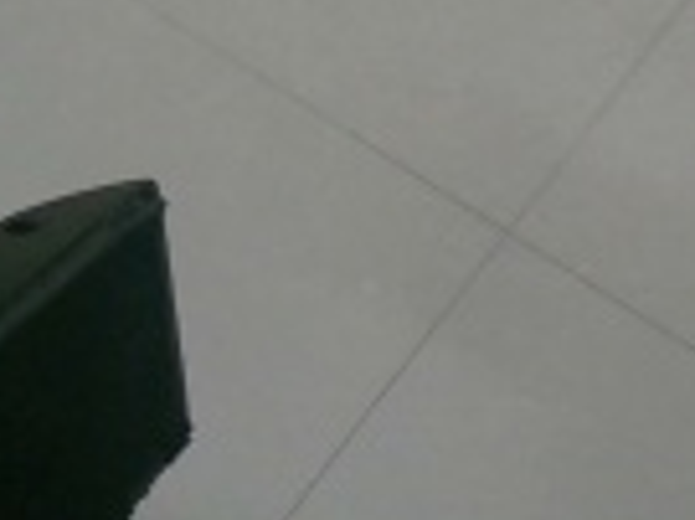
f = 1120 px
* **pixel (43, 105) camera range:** 25cm
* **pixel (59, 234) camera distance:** 9cm
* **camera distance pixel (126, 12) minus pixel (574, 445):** 8cm
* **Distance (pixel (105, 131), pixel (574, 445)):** 12cm
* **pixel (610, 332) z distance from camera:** 18cm
